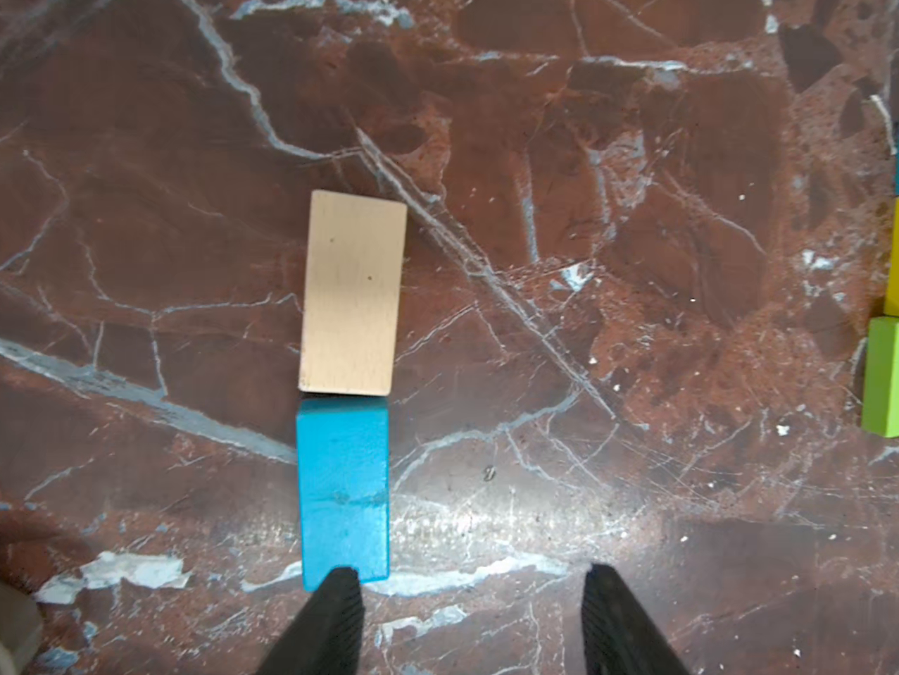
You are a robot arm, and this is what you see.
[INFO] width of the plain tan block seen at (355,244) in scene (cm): 2.9
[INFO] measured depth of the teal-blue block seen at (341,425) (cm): 15.6
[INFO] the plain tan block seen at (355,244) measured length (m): 0.059
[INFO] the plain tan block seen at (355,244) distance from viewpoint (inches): 5.8
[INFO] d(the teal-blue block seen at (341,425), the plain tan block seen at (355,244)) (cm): 5.5
